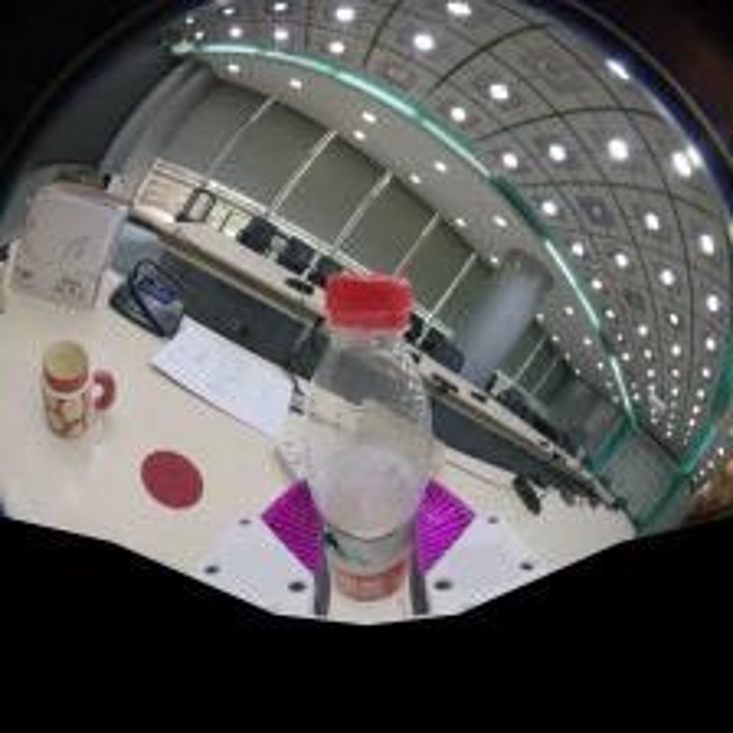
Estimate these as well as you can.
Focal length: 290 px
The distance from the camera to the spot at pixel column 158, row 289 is fifty-two centimetres.
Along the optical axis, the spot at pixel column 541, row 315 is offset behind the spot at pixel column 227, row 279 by four hundred seventy-two centimetres.
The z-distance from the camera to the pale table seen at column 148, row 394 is thirty-six centimetres.
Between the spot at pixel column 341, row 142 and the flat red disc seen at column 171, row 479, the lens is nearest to the flat red disc seen at column 171, row 479.
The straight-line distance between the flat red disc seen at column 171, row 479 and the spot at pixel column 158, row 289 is forty-eight centimetres.
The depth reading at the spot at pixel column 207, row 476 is thirty-two centimetres.
